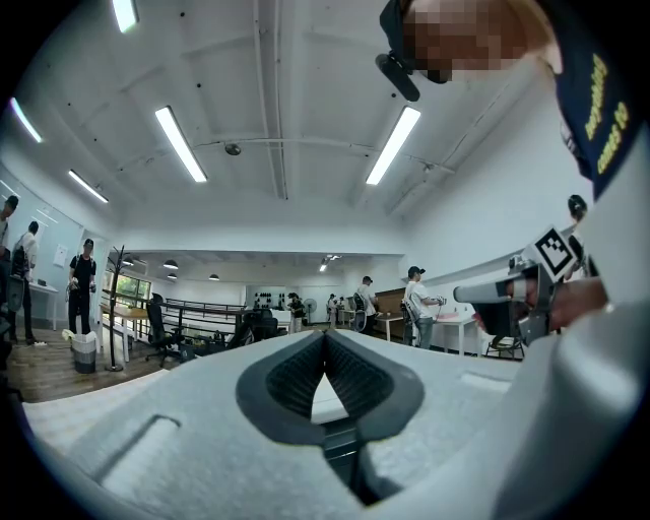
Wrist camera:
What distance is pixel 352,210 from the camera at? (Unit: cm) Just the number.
339.5

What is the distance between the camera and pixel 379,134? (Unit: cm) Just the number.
192.3

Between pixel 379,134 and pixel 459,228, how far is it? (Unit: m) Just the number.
2.018

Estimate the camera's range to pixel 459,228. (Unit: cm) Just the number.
207.4

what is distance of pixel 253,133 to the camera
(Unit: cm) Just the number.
188.7

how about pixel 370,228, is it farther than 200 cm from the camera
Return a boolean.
true

